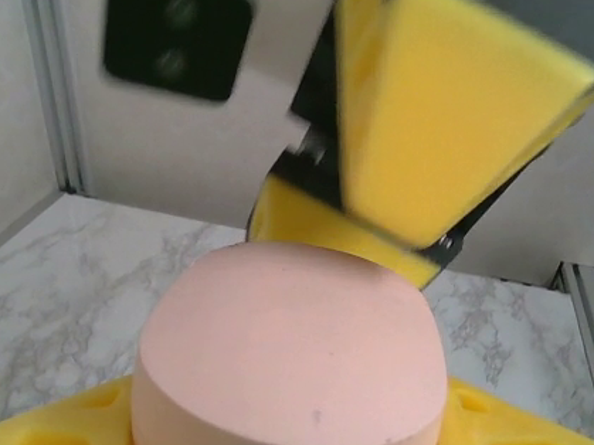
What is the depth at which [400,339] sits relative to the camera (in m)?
0.07

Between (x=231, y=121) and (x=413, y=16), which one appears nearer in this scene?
(x=413, y=16)

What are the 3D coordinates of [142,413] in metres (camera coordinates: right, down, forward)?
(-0.017, 0.021, 0.060)

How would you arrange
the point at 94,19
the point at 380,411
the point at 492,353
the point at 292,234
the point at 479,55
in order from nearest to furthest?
the point at 380,411, the point at 479,55, the point at 292,234, the point at 492,353, the point at 94,19

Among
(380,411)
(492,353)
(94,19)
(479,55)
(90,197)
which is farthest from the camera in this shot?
(90,197)

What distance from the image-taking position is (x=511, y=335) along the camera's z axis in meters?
0.62

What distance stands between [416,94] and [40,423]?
6.8 cm

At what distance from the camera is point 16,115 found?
73.0cm

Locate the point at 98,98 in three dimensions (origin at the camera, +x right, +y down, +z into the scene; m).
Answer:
(-0.286, -0.178, 0.791)

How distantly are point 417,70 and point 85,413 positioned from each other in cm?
6.7

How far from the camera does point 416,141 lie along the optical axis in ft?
0.27

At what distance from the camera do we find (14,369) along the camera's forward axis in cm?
52.4

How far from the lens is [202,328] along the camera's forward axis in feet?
0.22

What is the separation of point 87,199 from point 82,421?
0.78 metres

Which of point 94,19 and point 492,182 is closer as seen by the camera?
point 492,182

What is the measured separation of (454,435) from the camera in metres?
0.07

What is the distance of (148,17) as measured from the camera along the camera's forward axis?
14.3cm

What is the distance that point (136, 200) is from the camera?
2.843 feet

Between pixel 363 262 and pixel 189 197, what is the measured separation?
0.77 m

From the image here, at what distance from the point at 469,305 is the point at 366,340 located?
2.054 feet

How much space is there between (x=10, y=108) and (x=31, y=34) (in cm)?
10.2

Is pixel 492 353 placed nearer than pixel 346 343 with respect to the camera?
No

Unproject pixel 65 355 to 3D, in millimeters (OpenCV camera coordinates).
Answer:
(-233, 134, 545)
